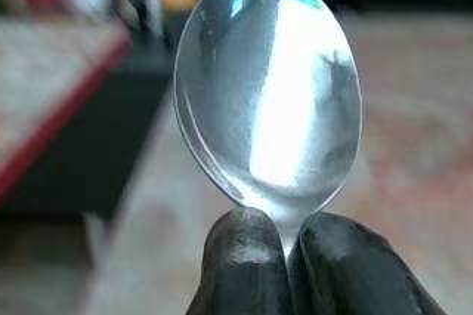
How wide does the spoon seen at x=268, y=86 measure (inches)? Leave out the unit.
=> 1.8
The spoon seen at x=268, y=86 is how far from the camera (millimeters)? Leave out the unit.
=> 122
